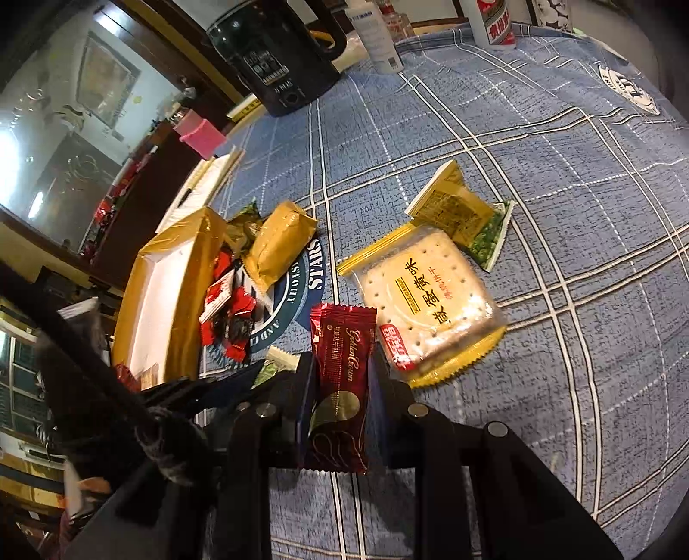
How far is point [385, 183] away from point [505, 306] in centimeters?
14.1 cm
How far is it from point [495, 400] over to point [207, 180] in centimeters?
50.3 cm
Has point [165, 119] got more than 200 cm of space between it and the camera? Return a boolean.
false
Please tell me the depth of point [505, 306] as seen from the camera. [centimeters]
13.5 cm
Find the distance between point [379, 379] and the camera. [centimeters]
9.6 cm
